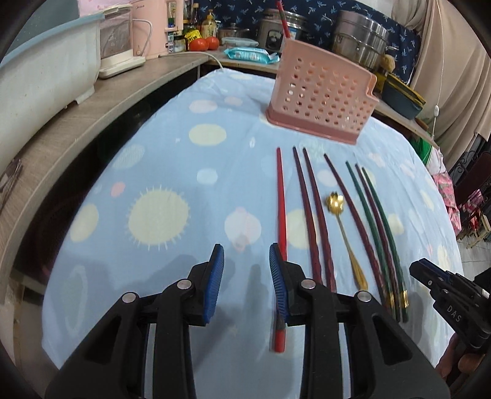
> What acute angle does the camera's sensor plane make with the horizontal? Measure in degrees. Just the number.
37
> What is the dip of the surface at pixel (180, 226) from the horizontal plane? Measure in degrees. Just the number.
0
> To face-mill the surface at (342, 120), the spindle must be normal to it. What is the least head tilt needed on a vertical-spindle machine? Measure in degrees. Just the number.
87
